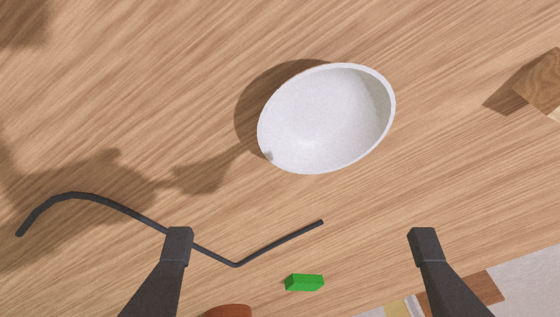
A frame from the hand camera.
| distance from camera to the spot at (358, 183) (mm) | 287 |
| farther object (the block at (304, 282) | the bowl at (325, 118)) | block |
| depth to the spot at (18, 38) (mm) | 149 |
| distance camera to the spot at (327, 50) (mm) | 181 |
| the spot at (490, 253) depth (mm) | 494 |
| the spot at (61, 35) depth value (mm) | 151 |
